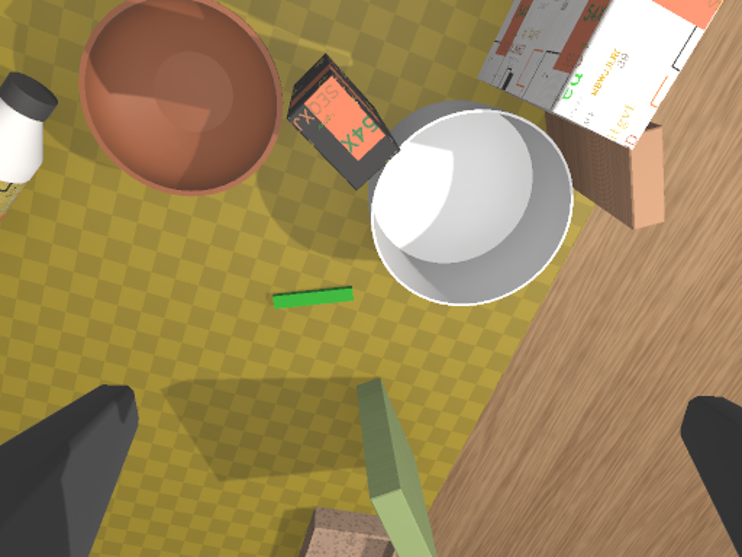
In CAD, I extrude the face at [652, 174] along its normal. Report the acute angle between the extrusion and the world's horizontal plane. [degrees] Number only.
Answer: 90
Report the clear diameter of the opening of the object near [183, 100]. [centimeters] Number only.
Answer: 11.5
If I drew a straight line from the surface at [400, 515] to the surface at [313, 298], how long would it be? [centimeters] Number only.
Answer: 17.3
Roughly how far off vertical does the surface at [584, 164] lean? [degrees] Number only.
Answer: 0
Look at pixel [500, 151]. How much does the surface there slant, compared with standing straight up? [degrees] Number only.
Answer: 90
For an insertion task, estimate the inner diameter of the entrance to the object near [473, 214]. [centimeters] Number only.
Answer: 13.1
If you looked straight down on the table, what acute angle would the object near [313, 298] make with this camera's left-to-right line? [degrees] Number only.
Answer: 4
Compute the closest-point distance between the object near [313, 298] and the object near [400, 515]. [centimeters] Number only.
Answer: 8.1
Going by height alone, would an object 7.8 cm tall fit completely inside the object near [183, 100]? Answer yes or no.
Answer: No.
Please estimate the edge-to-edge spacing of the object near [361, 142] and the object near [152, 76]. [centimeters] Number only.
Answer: 0.7
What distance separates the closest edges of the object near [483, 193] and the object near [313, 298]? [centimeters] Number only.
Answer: 4.6
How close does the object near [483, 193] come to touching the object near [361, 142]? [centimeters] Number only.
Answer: 1.6
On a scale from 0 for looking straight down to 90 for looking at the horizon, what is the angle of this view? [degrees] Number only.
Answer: 25
